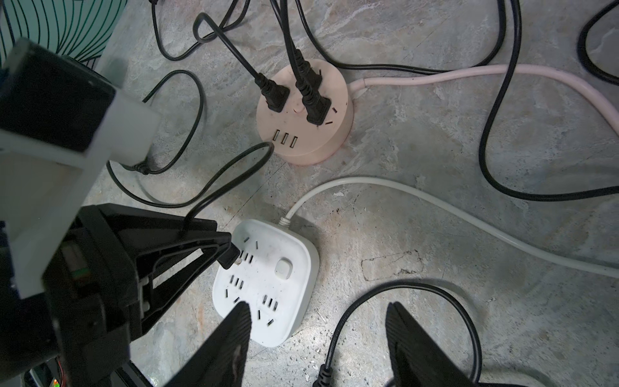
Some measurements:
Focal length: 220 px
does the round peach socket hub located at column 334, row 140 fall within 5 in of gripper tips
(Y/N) N
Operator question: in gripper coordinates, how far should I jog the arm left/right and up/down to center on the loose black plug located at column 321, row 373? right: 0.2 in, down: 5.2 in
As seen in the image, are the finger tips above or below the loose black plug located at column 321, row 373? above
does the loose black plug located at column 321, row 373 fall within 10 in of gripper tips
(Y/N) Y
